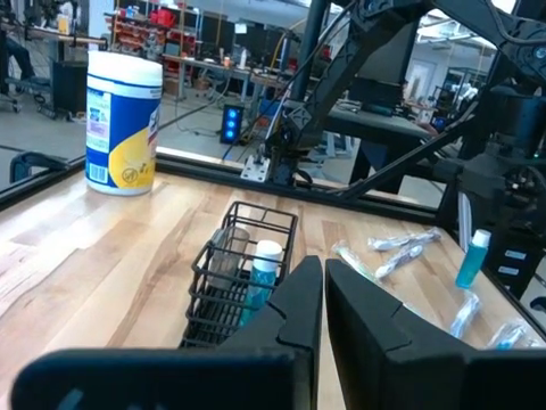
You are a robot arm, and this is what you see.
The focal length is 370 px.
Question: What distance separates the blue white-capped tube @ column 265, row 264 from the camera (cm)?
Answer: 35.1 cm.

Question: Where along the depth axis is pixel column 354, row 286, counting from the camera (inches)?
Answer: 3.3 in.

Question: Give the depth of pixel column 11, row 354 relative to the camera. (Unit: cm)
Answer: 32.6 cm.

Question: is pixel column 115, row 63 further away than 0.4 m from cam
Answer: Yes.

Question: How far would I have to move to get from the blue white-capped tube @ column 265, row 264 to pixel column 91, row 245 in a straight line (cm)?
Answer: 27.6 cm.

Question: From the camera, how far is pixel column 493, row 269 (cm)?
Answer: 91.6 cm.

